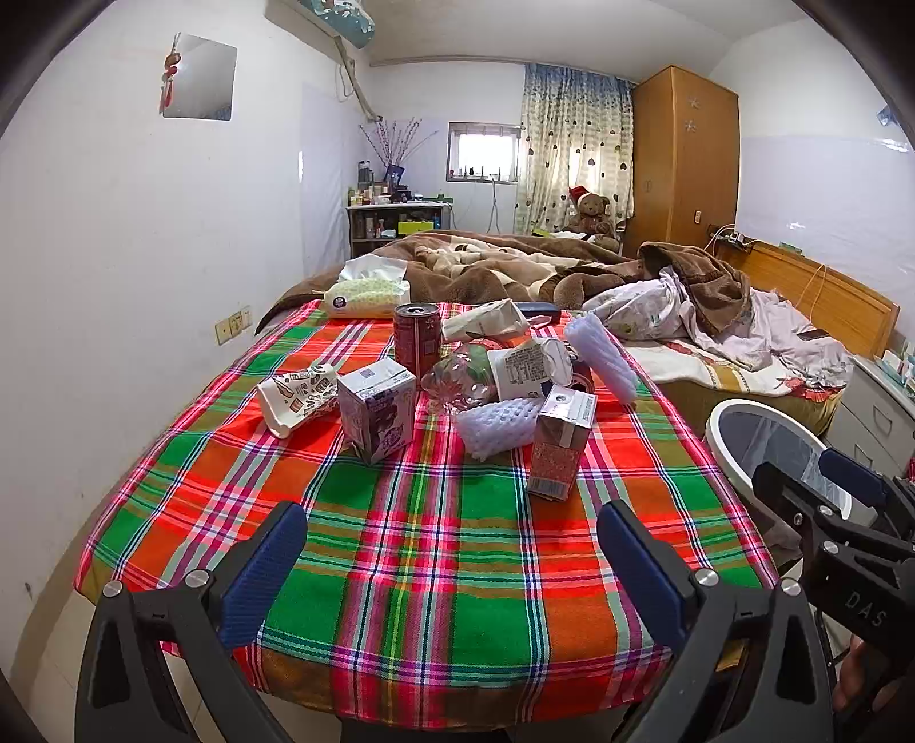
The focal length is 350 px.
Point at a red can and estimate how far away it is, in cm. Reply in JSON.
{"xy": [416, 336], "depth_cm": 35.0}
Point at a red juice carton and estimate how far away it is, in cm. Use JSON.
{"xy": [560, 445], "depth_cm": 22.7}
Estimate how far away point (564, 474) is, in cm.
23.6
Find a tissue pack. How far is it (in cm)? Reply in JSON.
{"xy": [369, 291], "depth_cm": 55.8}
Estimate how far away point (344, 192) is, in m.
2.07
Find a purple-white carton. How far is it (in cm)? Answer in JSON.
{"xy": [377, 412], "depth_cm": 25.3}
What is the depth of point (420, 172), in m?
2.36
